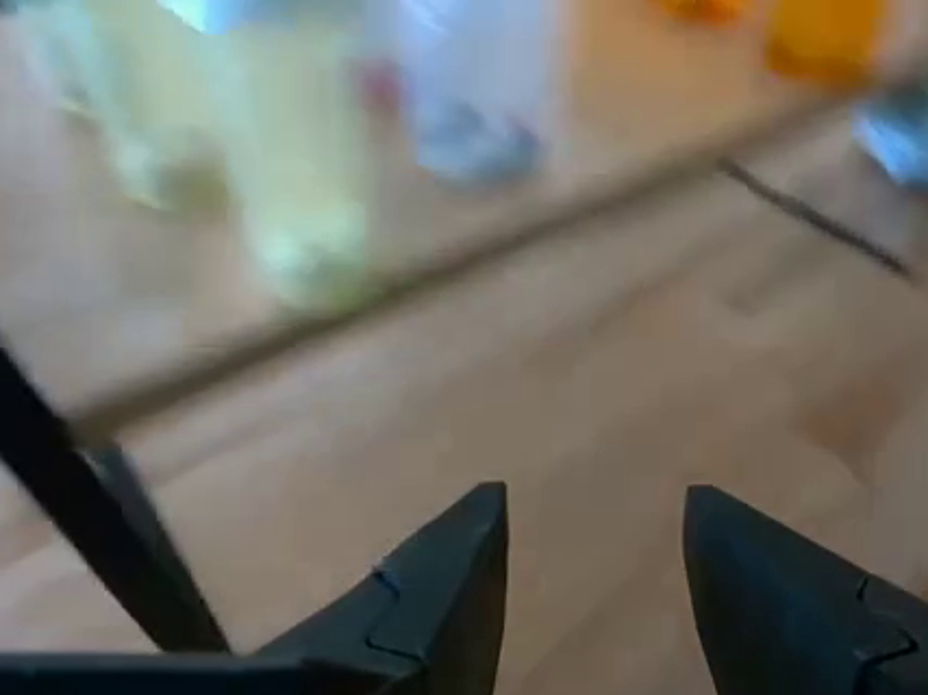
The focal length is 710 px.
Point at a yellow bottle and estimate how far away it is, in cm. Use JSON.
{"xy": [803, 46], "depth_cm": 23.4}
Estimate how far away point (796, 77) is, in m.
0.24
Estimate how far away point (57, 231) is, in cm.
15.9
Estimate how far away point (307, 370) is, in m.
0.33
